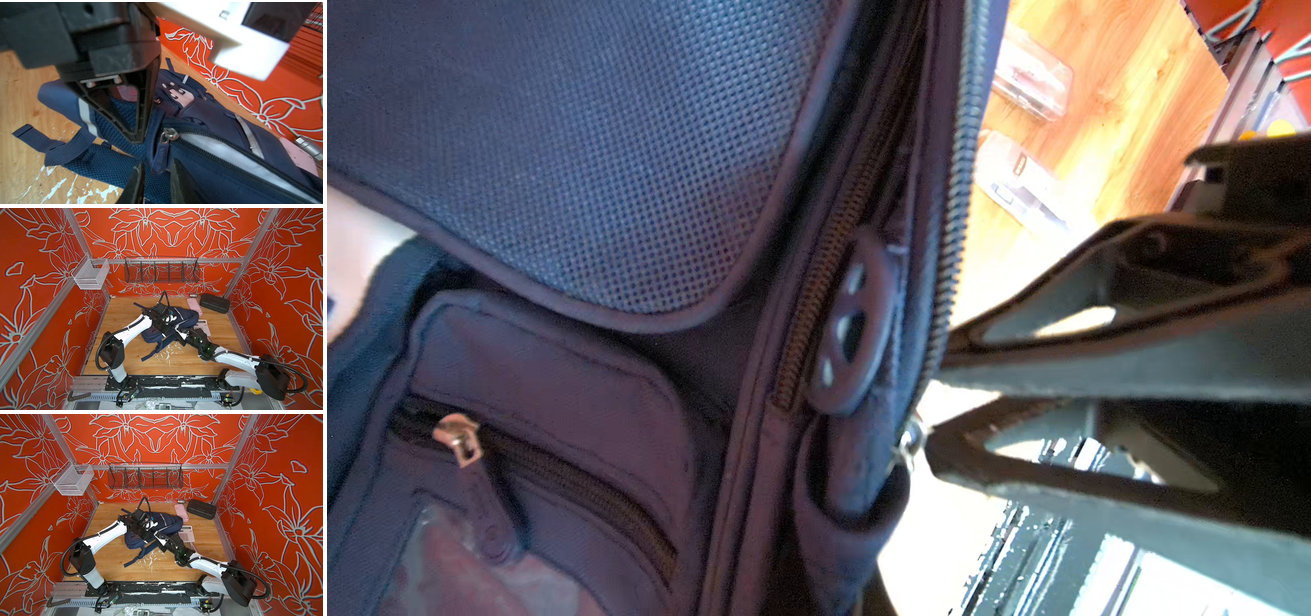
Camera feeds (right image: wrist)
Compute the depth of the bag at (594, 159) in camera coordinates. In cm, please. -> Close to 8.4 cm.
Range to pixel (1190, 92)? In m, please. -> The depth is 0.373 m.
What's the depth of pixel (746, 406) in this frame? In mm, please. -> It's about 79 mm away.
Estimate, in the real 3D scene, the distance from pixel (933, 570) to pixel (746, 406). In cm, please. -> 28.3 cm
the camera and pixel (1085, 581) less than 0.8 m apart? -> yes
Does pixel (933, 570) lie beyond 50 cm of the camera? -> no
